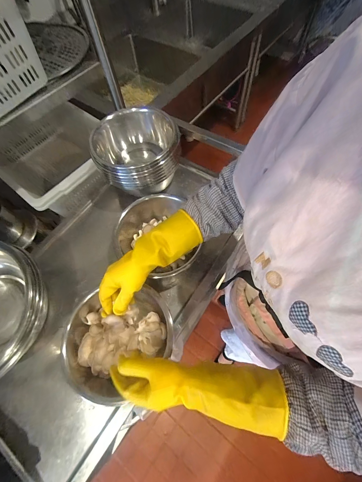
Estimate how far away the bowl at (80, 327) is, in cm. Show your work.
Edge pixels: (97, 289), (97, 404)
Physical span ≈ 26.5 cm
Span in the image = 404 - 289 = 115 px
Focal length ≈ 210 px
Distance from the camera = focal length * physical span / span in the image = 210 * 26.5 / 115 = 48.4 cm
